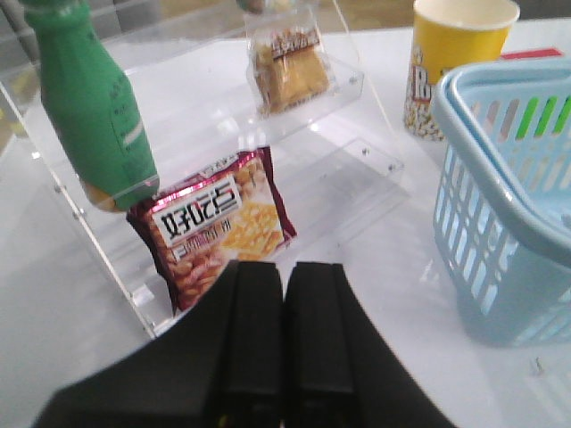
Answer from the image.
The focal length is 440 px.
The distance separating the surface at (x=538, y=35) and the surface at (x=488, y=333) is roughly 66.7 cm.
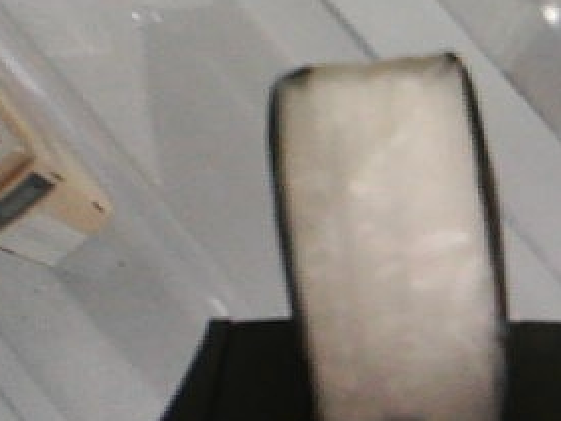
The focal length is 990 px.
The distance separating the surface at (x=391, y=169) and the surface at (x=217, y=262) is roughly 19.4 cm.
